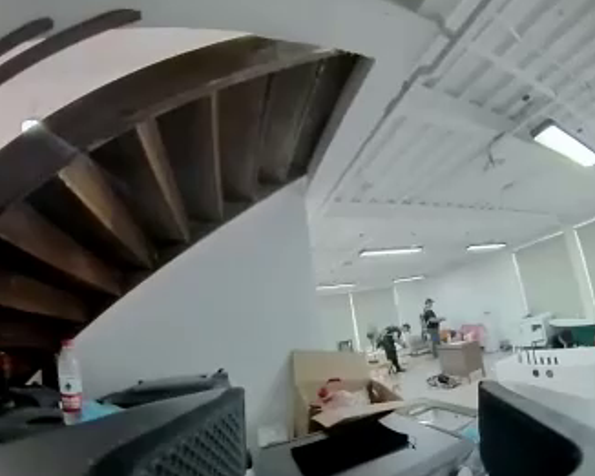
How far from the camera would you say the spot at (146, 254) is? 168.1 cm.
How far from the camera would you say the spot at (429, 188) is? 288.2 cm.
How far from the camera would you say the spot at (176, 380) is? 142.6 cm.
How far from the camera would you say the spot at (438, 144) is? 210.5 cm.
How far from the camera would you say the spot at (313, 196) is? 238.5 cm.
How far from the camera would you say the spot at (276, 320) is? 196.0 cm.
